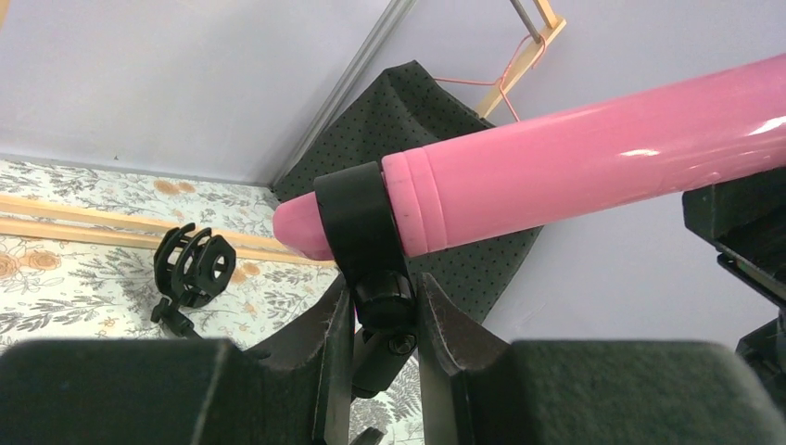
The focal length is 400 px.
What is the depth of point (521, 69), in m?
0.675
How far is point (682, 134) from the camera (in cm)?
11.4
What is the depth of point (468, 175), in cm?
11.9
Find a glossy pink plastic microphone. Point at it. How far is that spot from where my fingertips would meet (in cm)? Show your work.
Where the fingertips would meet: pixel (389, 277), depth ≈ 14.9 cm
Glossy pink plastic microphone: pixel (678, 138), depth ≈ 11.4 cm
Ahead = object depth - fingertip depth = 11.4 - 14.9 = -3.5 cm
Right of the fingertips ≈ 8.4 cm
Down from the fingertips ≈ -4.4 cm
Distance = sqrt(ahead^2 + right^2 + down^2) = sqrt((-3.5)^2 + 8.4^2 + (-4.4)^2) = 10.1 cm
